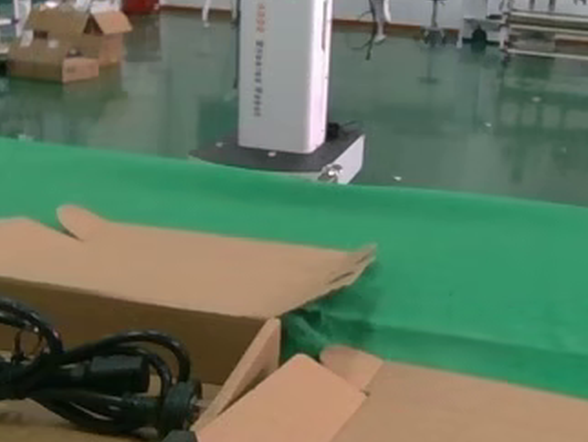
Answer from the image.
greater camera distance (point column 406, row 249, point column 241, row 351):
point column 406, row 249
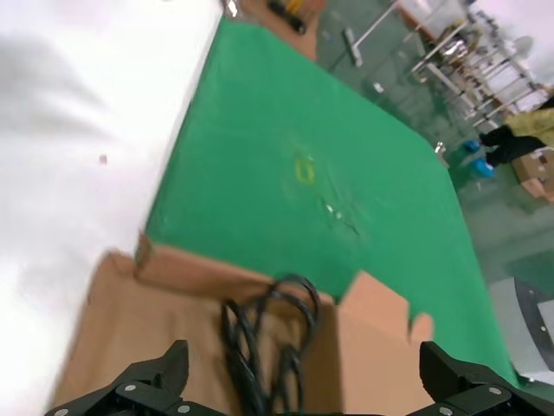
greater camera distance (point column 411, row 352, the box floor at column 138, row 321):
point column 411, row 352
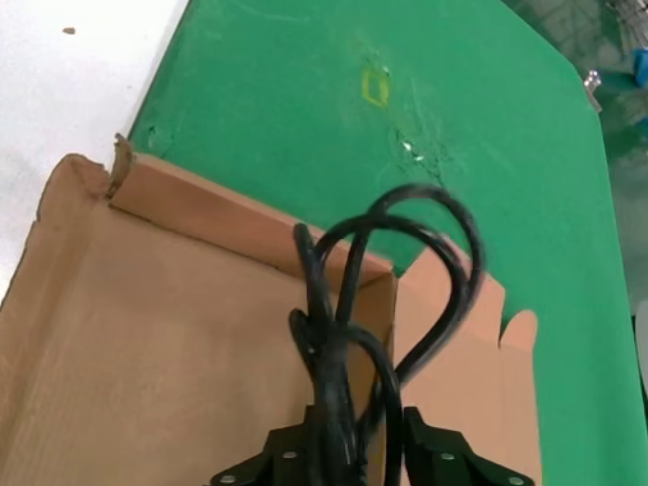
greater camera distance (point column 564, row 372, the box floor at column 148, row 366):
point column 564, row 372
